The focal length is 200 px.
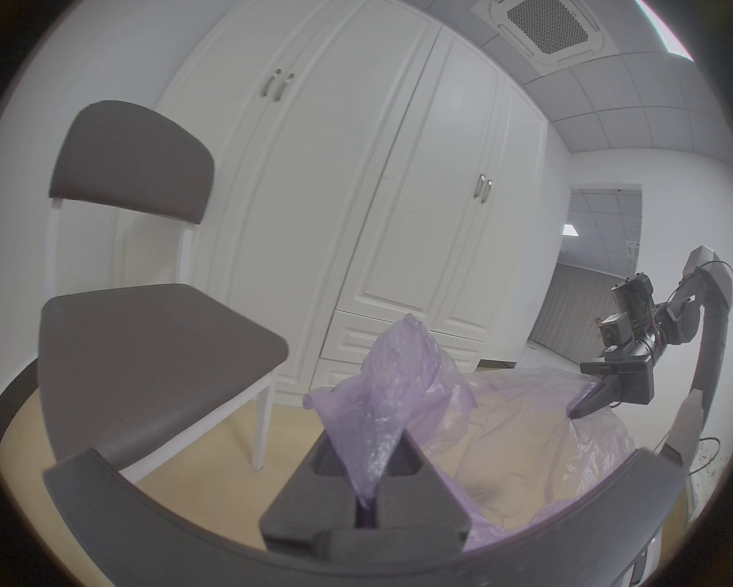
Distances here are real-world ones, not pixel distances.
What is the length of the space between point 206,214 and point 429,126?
2.493ft

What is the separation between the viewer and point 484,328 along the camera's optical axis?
883mm

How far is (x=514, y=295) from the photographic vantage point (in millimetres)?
1695

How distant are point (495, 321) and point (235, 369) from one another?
1.059 m

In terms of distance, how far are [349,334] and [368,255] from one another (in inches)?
10.65

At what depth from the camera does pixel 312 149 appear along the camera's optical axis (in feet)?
1.604

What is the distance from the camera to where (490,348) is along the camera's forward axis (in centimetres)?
179.4

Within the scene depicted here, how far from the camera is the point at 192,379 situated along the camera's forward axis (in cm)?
17.8

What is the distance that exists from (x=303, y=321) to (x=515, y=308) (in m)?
2.078

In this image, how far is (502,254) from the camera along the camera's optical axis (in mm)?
795

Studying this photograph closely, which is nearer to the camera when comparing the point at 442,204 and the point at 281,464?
the point at 281,464

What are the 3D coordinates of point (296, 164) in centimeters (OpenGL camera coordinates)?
(-19.6, 36.3, -49.0)

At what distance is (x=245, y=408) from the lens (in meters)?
0.607

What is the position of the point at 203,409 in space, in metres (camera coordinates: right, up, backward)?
(-0.181, -0.128, -0.165)

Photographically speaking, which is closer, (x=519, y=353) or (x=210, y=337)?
(x=210, y=337)

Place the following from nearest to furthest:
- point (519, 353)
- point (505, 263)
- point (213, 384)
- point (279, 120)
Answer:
1. point (213, 384)
2. point (279, 120)
3. point (505, 263)
4. point (519, 353)

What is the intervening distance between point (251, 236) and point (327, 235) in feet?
0.722

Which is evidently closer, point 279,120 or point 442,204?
point 279,120

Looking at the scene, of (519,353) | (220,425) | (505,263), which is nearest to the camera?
(220,425)

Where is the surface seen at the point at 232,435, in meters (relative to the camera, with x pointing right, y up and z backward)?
(-0.420, -0.448, -0.479)

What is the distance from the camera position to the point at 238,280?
1.748 ft

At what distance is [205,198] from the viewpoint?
395 mm

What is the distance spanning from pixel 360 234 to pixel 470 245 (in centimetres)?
44.7
